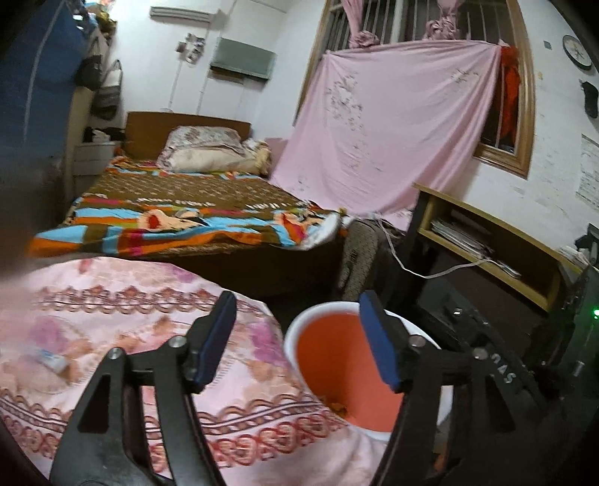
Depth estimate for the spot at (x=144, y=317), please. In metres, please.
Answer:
Depth: 0.196 metres.
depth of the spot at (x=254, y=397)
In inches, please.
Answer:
6.0 inches, roughly.
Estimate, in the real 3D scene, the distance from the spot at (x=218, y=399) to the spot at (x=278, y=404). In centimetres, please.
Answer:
That's roughly 4.9 centimetres.
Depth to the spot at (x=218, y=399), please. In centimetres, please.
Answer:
Looks like 14.4 centimetres.
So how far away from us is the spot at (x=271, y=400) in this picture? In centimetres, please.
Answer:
Maybe 15.3 centimetres.
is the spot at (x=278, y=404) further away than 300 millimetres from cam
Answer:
no
